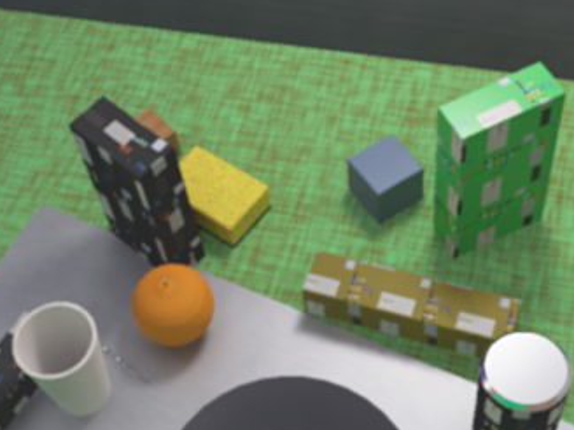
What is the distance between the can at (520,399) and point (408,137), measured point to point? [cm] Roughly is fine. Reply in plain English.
37 cm
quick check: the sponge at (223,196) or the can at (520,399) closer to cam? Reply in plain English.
The can is the nearer one.
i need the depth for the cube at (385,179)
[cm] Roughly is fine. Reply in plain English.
102 cm, roughly.
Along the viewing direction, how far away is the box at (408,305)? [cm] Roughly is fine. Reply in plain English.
The camera is 95 cm from the box at (408,305).
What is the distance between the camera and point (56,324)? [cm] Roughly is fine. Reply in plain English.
Its depth is about 93 cm.
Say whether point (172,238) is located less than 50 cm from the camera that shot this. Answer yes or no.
No.
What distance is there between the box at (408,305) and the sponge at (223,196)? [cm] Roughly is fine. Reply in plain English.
My estimate is 21 cm.
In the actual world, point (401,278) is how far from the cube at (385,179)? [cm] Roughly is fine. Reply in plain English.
It comes to 10 cm.
